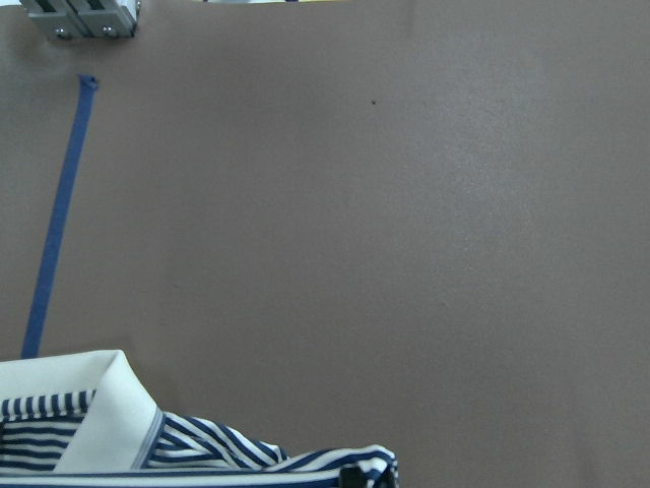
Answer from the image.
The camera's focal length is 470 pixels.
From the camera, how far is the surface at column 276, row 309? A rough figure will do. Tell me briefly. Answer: The surface at column 276, row 309 sits about 0.25 metres away.
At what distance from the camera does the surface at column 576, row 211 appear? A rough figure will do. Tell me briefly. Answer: About 0.26 metres.
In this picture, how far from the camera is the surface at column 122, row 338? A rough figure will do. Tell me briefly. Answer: Roughly 0.26 metres.
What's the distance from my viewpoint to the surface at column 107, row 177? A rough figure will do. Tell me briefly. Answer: 0.29 metres from the camera.
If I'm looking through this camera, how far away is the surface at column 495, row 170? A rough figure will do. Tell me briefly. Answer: Roughly 0.27 metres from the viewpoint.
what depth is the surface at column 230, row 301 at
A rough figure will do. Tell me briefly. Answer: 0.26 metres from the camera.
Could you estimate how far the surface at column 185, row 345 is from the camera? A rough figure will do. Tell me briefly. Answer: Depth: 0.25 metres.
